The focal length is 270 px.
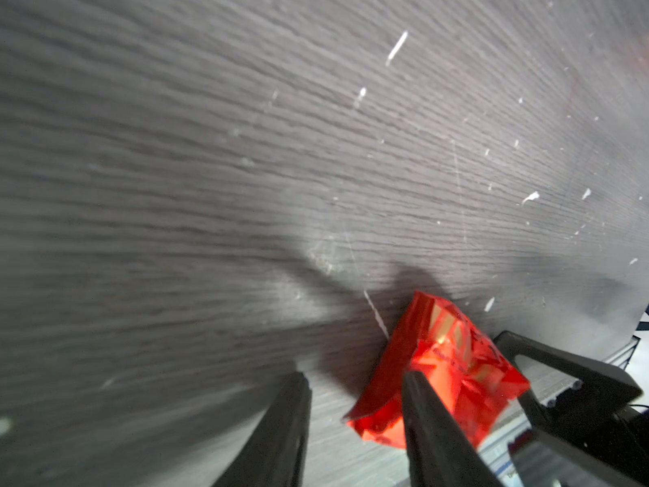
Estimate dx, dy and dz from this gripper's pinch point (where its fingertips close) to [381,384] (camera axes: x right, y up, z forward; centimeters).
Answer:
(1.3, -0.3, 0.9)

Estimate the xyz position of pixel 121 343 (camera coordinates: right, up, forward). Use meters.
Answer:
(-0.047, -0.022, 0.069)

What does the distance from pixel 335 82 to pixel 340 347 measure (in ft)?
0.271

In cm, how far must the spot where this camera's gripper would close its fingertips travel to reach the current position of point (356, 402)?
2.0

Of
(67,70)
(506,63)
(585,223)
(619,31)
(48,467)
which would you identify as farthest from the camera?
(585,223)

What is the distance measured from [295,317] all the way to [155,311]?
0.123 ft

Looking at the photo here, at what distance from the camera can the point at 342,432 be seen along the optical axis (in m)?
0.121

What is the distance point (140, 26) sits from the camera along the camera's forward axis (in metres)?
0.052

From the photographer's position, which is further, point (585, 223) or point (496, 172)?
point (585, 223)

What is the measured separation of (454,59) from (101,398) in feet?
0.432

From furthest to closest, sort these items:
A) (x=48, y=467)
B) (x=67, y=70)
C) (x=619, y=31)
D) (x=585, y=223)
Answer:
1. (x=585, y=223)
2. (x=619, y=31)
3. (x=48, y=467)
4. (x=67, y=70)

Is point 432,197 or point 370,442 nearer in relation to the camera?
point 432,197

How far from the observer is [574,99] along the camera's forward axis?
0.406 feet

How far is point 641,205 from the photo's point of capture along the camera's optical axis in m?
0.238

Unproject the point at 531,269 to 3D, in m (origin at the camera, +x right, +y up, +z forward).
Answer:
(0.132, -0.015, 0.161)

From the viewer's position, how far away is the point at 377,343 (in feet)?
0.370

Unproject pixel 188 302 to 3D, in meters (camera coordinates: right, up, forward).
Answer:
(-0.034, -0.014, 0.072)

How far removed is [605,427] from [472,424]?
12.3 centimetres

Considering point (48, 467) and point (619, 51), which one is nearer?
point (48, 467)

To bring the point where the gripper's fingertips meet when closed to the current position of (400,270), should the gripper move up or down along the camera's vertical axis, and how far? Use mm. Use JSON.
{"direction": "up", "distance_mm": 38}

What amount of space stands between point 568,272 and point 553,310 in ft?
0.101

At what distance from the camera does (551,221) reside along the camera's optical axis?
153mm

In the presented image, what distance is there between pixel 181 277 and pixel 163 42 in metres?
0.046

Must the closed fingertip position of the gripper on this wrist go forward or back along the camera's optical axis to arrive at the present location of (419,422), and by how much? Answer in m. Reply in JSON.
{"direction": "back", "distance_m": 0.023}

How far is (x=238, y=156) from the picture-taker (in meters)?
0.066

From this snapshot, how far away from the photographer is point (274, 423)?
73mm

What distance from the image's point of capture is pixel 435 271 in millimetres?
115
